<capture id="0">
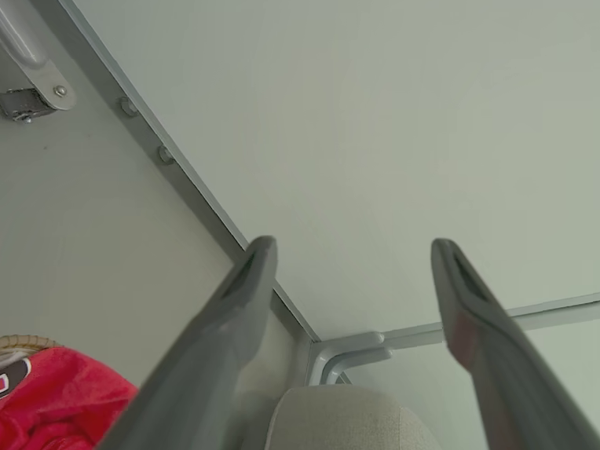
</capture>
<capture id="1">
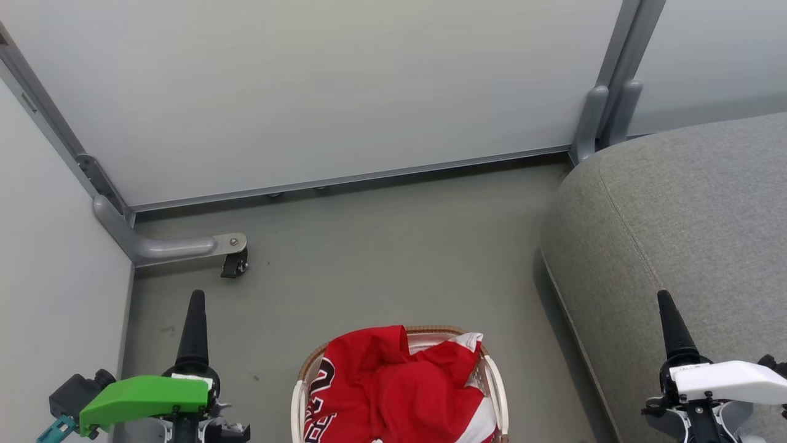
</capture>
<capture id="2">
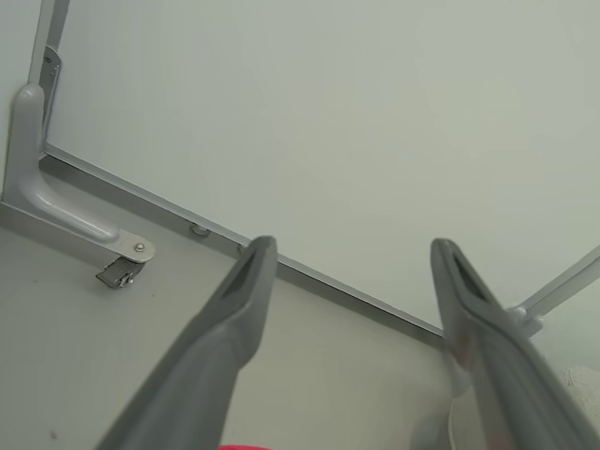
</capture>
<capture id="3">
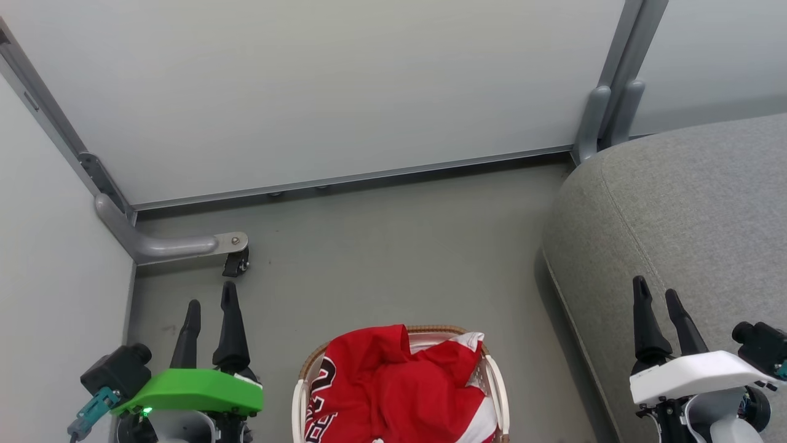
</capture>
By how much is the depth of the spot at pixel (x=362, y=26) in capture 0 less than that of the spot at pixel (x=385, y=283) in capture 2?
28.1cm

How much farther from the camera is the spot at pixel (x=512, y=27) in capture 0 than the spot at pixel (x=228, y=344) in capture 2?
38.0cm

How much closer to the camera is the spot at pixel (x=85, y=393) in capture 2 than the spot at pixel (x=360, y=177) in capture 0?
13.8cm

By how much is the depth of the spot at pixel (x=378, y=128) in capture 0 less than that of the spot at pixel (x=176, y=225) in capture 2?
20.1cm

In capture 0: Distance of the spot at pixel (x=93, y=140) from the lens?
about 63.1cm

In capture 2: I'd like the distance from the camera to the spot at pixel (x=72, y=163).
about 67.5cm

